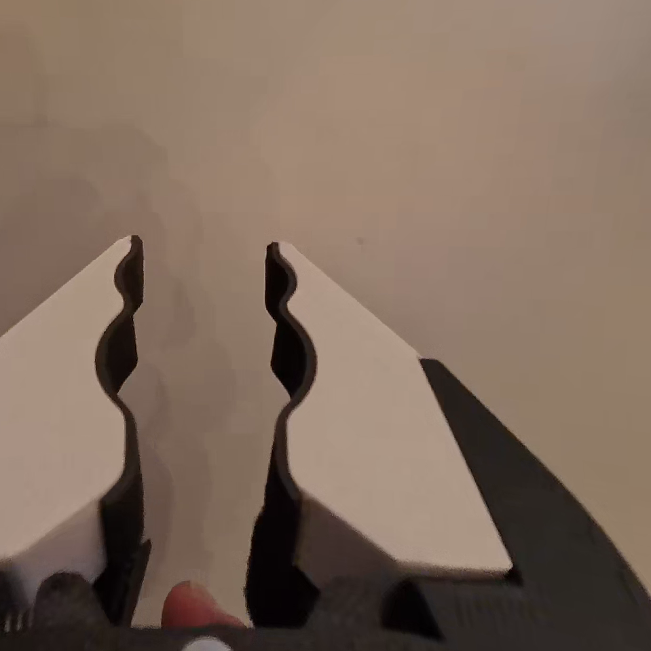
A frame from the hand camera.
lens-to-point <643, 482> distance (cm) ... 23.1
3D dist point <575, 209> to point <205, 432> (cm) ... 17.7
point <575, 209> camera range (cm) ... 25.3
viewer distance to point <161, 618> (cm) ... 17.8
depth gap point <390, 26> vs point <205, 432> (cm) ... 5.9
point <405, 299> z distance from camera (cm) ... 22.6
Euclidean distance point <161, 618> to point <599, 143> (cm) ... 25.7
